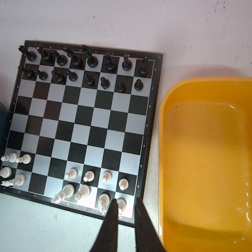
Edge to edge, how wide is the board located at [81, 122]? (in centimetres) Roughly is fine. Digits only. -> 28
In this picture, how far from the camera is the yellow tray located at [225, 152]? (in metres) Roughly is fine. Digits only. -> 0.24
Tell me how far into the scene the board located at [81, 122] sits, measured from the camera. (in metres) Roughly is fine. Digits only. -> 0.26
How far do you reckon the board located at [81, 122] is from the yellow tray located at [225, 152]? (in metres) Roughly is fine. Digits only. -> 0.26
